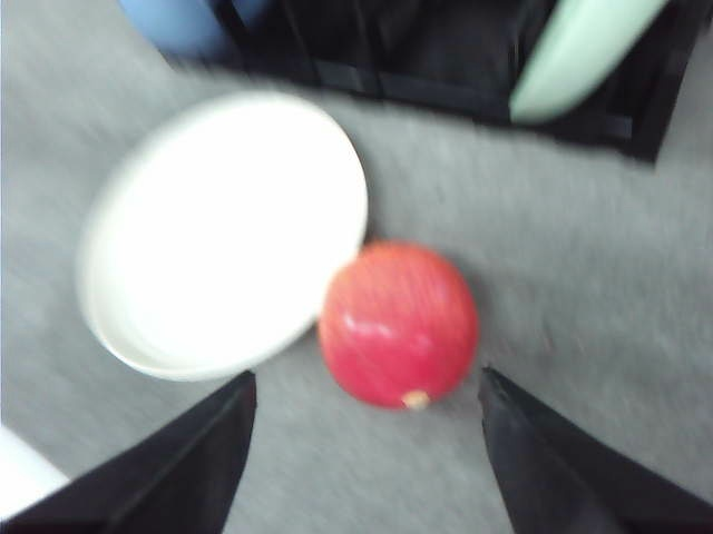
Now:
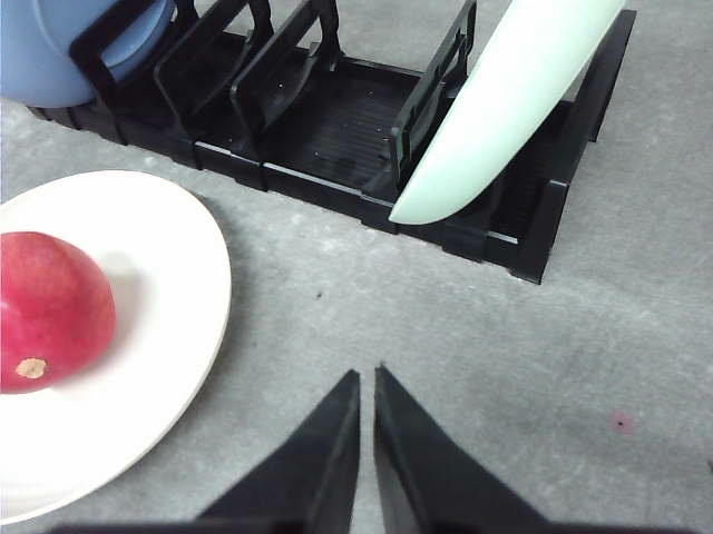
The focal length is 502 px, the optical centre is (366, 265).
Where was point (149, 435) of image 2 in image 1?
[317, 312]
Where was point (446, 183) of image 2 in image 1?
[569, 66]
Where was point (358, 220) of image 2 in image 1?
[471, 127]
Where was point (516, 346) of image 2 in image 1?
[632, 223]
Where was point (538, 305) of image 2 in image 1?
[653, 185]
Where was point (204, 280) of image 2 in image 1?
[339, 192]
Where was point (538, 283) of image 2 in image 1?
[652, 164]
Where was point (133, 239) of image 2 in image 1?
[273, 164]
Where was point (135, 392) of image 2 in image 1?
[296, 284]
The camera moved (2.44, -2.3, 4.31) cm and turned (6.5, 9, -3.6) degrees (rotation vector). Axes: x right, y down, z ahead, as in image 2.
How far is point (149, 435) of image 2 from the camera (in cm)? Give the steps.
Same point in image 1: (317, 312)
Lens distortion: small
Without the rotation = (317, 312) rotated by (-6.5, -9, 3.6) degrees = (229, 367)
Parallax in x = 229 - 149 = 80 px
Pixels from centre = 229 - 366 = -137 px
Depth = (focal length · move right - pixels from centre · move ahead) / parallax = (502 · 2.44 - (-137) · 4.31) / 80 = (1224.88 - (-590.47)) / 80 = 1815.35 / 80 = 22.7 cm
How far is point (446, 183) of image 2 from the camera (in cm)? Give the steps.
Same point in image 1: (569, 66)
Lens distortion: small
Without the rotation = (569, 66) rotated by (-6.5, -9, 3.6) degrees = (486, 147)
Parallax in x = 486 - 446 = 40 px
Pixels from centre = 486 - 366 = 120 px
Depth = (focal length · move right - pixels from centre · move ahead) / parallax = (502 · 2.44 - 120 · 4.31) / 40 = (1224.88 - 517.2) / 40 = 707.68 / 40 = 17.7 cm
